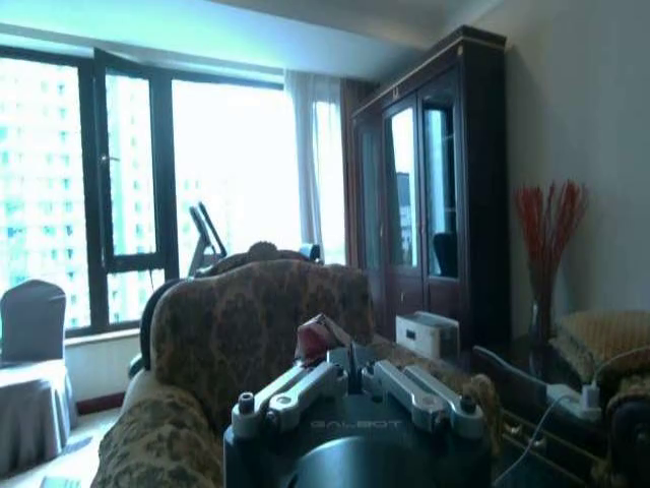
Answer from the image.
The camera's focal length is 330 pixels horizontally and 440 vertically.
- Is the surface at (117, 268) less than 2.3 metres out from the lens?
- no
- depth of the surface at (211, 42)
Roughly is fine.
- 2.8 metres
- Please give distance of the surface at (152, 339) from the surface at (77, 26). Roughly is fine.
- 2.5 metres
